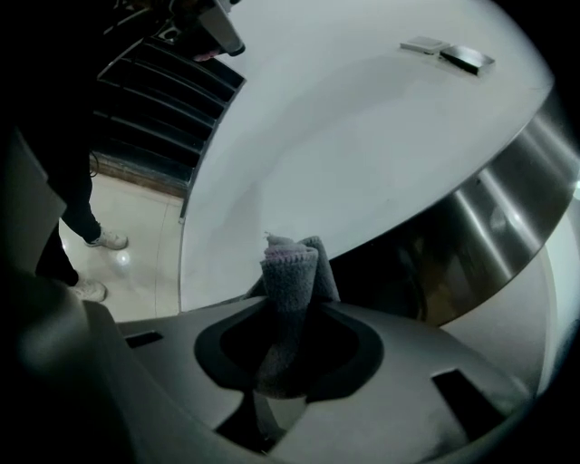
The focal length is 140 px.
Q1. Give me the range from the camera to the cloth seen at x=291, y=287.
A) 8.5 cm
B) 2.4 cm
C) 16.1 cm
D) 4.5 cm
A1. A)

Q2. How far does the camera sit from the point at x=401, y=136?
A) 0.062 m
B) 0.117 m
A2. B)

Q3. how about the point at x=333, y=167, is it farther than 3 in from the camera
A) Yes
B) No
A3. A)

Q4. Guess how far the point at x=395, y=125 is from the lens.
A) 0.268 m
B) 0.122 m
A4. B)

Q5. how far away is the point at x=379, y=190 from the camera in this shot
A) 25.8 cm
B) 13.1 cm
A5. B)

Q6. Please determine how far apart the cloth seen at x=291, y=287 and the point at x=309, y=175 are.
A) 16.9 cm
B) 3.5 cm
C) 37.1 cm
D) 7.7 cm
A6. A)

